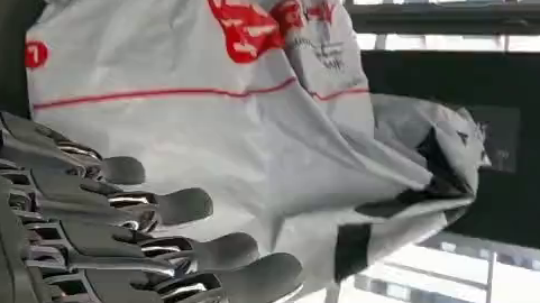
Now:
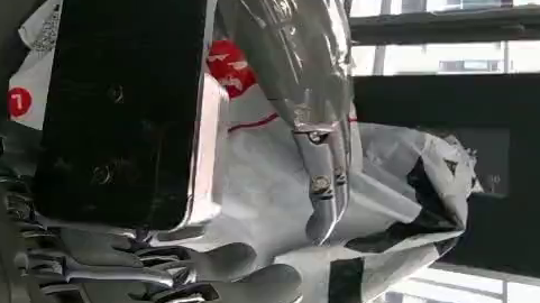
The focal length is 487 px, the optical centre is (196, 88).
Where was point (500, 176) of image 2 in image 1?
[508, 152]
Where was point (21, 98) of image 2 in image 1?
[38, 51]
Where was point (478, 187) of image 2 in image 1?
[487, 161]
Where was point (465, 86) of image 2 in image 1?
[473, 63]
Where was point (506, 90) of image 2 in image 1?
[514, 69]
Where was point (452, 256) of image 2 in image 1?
[459, 225]
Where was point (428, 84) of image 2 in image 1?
[435, 60]
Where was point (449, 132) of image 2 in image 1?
[461, 105]
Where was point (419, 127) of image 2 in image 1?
[432, 98]
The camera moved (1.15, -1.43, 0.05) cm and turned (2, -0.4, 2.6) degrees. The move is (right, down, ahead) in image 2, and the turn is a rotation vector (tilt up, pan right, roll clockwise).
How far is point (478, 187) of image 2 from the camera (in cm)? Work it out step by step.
Match in image 1: (487, 161)
Lens distortion: small
Corrected for the turn = (487, 161) rotated by (-2, 0.4, -2.6) degrees = (497, 165)
Parallax in y = 165 − 187 = -22 px
Pixels from centre = 165 − 88 = 77 px
Depth = (focal length × move down − pixels from centre × move ahead) / parallax = (487 × (-1.43) − 77 × 0.05) / (-22) = (-696.41 − 3.85) / (-22) = -700.26 / (-22) = 31.8 cm
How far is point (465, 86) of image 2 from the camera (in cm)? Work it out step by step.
Match in image 1: (473, 63)
Lens distortion: small
Corrected for the turn = (473, 63) rotated by (-2, 0.4, -2.6) degrees = (476, 67)
Parallax in y = 67 − 86 = -19 px
Pixels from centre = 67 − 88 = -21 px
Depth = (focal length × move down − pixels from centre × move ahead) / parallax = (487 × (-1.43) − (-21) × 0.05) / (-19) = (-696.41 − (-1.05)) / (-19) = -695.36 / (-19) = 36.6 cm
